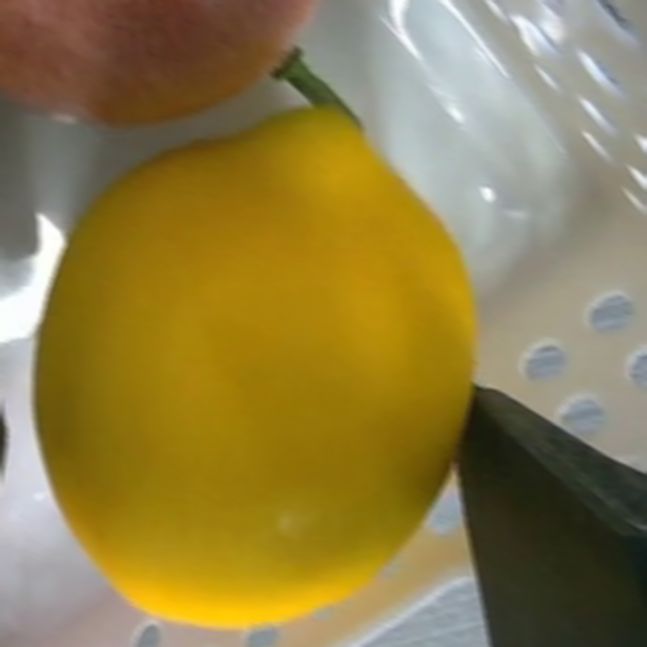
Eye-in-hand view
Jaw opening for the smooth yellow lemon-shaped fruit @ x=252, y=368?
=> The smooth yellow lemon-shaped fruit @ x=252, y=368 is approximately 6.3 cm in width.
